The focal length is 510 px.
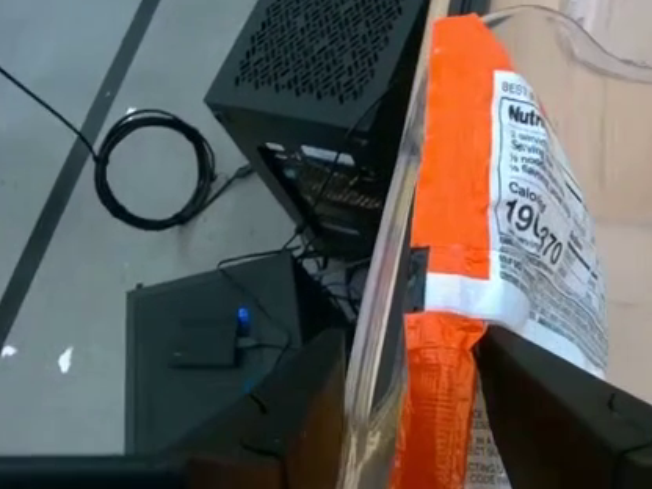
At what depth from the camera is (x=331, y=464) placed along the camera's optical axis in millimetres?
86

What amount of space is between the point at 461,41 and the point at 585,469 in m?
0.098

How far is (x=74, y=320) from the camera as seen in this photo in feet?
4.077

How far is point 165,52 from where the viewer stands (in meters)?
1.546

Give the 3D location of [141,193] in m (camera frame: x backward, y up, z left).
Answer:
(-1.314, 0.128, 0.461)

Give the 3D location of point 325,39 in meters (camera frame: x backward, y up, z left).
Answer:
(-0.664, 0.265, 0.000)

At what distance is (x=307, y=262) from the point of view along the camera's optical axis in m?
0.976

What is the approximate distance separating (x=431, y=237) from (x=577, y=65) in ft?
0.669

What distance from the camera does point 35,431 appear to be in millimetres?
1152

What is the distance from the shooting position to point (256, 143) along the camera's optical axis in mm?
733

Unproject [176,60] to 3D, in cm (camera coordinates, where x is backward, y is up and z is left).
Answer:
(-152.3, 53.8, 43.5)

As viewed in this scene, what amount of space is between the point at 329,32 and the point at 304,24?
0.040 metres

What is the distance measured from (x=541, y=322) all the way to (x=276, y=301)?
52.9 cm

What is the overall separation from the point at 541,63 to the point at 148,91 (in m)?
1.428

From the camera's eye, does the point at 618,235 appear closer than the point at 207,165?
Yes

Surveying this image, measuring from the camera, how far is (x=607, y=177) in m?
0.223

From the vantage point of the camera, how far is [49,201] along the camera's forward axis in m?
1.419

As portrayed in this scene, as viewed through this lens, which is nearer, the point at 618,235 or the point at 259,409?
the point at 259,409

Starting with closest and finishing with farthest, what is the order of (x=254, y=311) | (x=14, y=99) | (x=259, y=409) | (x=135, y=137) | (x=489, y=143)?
(x=259, y=409)
(x=489, y=143)
(x=254, y=311)
(x=135, y=137)
(x=14, y=99)

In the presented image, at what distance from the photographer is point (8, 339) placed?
1.272 meters

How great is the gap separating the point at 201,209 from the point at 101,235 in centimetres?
27.6

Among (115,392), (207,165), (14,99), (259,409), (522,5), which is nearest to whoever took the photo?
(259,409)

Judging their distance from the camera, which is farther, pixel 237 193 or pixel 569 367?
pixel 237 193
